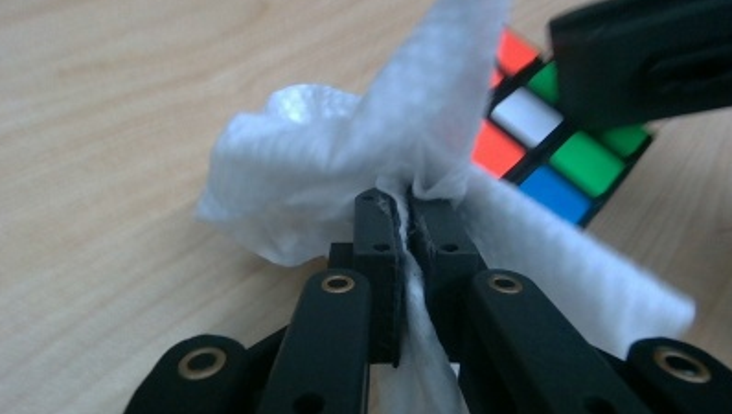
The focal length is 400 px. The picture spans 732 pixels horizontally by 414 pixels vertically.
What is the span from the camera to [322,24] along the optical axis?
19.8cm

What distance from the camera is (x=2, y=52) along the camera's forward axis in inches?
6.19

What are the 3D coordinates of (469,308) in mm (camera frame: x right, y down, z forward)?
(18, 17, 68)

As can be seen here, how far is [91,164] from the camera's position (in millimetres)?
138

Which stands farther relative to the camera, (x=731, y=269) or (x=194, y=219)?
(x=731, y=269)

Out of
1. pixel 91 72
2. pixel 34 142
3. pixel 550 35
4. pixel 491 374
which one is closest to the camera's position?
pixel 491 374

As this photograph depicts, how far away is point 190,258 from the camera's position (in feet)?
0.416

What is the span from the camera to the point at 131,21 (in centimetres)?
17.8

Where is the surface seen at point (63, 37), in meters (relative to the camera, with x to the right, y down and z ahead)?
(-0.128, -0.072, 0.166)

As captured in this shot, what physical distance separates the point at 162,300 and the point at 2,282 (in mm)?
45

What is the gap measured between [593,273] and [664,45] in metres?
0.051

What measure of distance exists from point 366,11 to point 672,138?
166 mm

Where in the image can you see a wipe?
(339, 161)

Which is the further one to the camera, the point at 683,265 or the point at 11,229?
the point at 683,265

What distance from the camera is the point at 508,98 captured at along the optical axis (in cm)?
10.8

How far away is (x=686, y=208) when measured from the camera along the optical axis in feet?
0.571

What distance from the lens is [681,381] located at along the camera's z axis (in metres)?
0.052

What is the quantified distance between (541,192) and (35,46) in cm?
19.9
